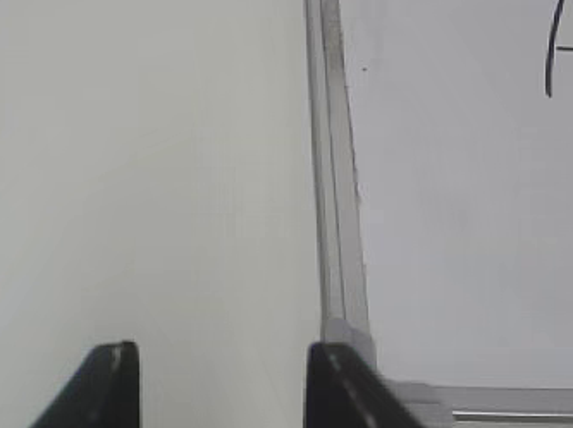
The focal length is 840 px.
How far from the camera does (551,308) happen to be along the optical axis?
1.273 ft

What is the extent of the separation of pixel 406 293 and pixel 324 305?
1.46 inches

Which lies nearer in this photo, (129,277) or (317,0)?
(129,277)

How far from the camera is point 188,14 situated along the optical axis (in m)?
0.505

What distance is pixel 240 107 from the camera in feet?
1.509

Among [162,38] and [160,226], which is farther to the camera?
[162,38]

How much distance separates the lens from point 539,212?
1.376ft

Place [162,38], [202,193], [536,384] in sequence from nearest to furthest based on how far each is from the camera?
[536,384]
[202,193]
[162,38]

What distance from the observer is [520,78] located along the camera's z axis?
1.550 ft

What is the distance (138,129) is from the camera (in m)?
0.448

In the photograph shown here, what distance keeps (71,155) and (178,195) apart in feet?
0.209

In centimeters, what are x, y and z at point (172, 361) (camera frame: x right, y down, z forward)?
(-4.9, 6.5, 36.8)

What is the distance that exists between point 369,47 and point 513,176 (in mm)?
113

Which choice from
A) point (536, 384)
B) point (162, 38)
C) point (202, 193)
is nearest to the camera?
point (536, 384)

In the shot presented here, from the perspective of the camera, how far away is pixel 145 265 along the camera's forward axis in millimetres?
397

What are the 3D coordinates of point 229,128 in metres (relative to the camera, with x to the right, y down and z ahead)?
(-0.030, -0.046, 0.450)

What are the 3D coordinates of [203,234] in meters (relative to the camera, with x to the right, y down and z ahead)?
(-0.040, 0.010, 0.409)

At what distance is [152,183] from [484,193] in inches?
6.43

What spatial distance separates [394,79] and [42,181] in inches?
7.80

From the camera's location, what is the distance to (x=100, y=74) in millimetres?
473

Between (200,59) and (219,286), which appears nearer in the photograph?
(219,286)

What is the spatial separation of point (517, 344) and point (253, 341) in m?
0.111

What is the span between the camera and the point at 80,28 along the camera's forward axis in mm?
495
